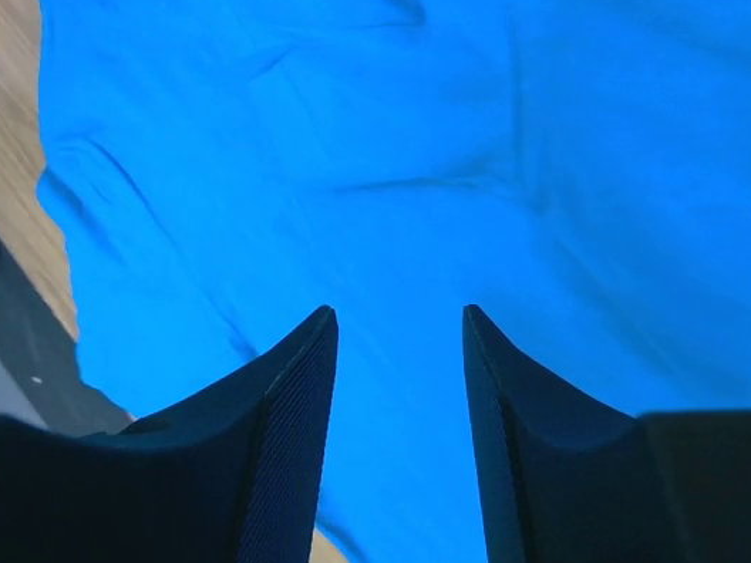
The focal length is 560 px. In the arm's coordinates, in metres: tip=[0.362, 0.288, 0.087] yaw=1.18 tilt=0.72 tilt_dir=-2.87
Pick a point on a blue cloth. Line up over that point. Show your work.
Blue cloth: pixel (581, 120)
Going straight down, the gripper lands at: (490, 245)
Error right in the image ≈ 0.030 m
Error up in the image ≈ 0.046 m
Image right, in the arm's axes = (cos(yaw), sin(yaw)) = (cos(1.18), sin(1.18)) = (0.381, 0.925)
Image up, in the arm's axes = (-sin(yaw), cos(yaw)) = (-0.925, 0.381)
Move = error right × image right + error up × image up = 0.030 × (0.381, 0.925) + 0.046 × (-0.925, 0.381) = (-0.031, 0.045) m
Goal = tip + move = (0.362, 0.288) + (-0.031, 0.045) = (0.331, 0.333) m
Length of the move = √((-0.031)² + 0.045²) = 0.055 m
Lined up before moving (within 0.02 m)? 0.055 ≥ 0.02, so no
